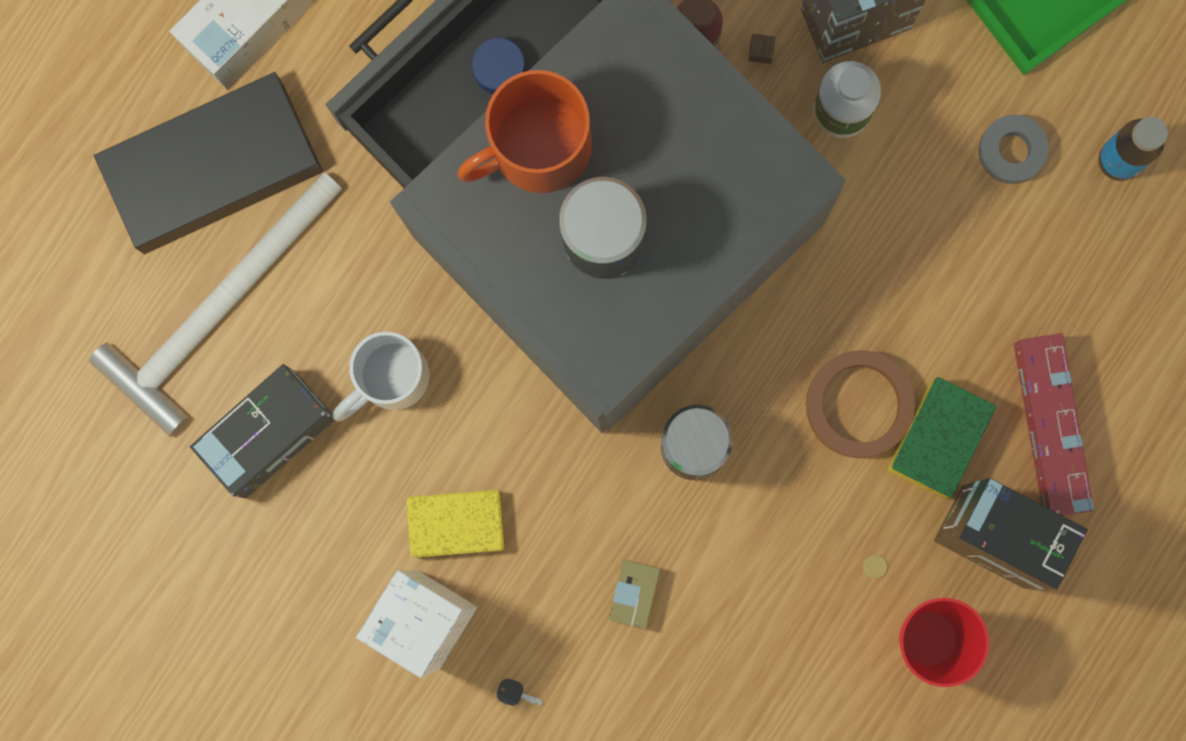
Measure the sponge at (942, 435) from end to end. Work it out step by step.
Actual size: about 10.3 cm
Edges: (918, 485), (965, 390)
Size in pixels = sqrt((965 - 918)^2 + (485 - 390)^2) = 106 px
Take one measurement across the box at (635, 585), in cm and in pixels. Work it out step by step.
Actual size: about 5.9 cm
Edges: (627, 623), (641, 564)
Size in pixels = sqrt((641 - 627)^2 + (623 - 564)^2) = 61 px
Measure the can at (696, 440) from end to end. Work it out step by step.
Actual size: about 7.0 cm
Edges: (679, 476), (712, 409)
Size in pixels = sqrt((712 - 679)^2 + (476 - 409)^2) = 75 px
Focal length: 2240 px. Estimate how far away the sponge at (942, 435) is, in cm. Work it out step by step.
Depth = focal length * actual size / size in pixels = 2240 * 10.3 / 106 = 217.7 cm
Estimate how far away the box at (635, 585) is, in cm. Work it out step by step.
Depth = focal length * actual size / size in pixels = 2240 * 5.9 / 61 = 216.7 cm
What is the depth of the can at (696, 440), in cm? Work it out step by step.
Depth = focal length * actual size / size in pixels = 2240 * 7.0 / 75 = 209.1 cm
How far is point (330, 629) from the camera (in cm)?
219.8
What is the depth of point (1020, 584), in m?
2.153
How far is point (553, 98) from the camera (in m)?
2.014
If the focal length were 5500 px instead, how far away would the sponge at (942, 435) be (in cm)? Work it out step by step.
Depth = focal length * actual size / size in pixels = 5500 * 10.3 / 106 = 534.4 cm
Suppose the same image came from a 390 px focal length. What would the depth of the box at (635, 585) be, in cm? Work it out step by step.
Depth = focal length * actual size / size in pixels = 390 * 5.9 / 61 = 37.7 cm
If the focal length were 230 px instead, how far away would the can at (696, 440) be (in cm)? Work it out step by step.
Depth = focal length * actual size / size in pixels = 230 * 7.0 / 75 = 21.5 cm
